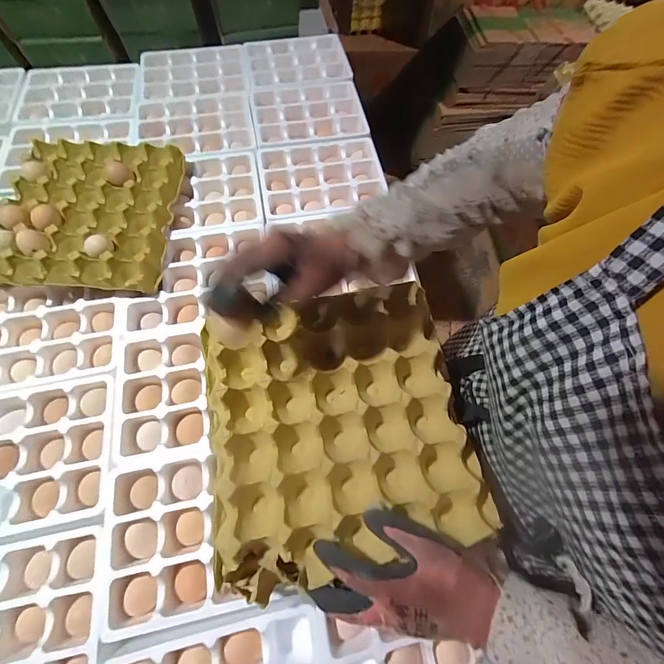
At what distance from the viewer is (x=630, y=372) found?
19.6 centimetres

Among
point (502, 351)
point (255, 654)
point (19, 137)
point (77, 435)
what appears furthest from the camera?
point (19, 137)

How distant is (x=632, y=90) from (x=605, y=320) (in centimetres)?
13.1

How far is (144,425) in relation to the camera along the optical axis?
544 mm

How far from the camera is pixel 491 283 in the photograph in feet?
5.18

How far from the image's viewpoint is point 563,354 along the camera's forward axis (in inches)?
9.41

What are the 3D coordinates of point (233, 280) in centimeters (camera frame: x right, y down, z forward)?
(-8.1, -4.5, 29.7)

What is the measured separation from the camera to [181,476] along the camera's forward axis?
51.5cm

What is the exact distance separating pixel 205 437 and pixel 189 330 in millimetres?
168

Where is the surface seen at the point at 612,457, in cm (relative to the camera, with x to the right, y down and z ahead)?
(16.4, 7.2, 21.3)

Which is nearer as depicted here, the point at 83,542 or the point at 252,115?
the point at 83,542

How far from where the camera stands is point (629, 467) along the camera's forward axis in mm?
201

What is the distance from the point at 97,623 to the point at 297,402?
338 millimetres

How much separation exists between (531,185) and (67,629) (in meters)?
0.69

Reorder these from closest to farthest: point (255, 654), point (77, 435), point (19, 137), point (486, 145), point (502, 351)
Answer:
point (502, 351) < point (486, 145) < point (255, 654) < point (77, 435) < point (19, 137)

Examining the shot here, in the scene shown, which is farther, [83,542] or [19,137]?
[19,137]

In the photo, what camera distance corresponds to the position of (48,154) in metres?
0.67

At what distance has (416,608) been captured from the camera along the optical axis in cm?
30.1

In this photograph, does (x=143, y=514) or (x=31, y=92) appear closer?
(x=143, y=514)

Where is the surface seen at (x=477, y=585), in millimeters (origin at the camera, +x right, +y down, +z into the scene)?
(116, 199, 300)

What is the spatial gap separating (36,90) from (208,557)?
3.436 ft

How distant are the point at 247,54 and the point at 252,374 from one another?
89.2 centimetres

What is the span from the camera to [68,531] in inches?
18.70
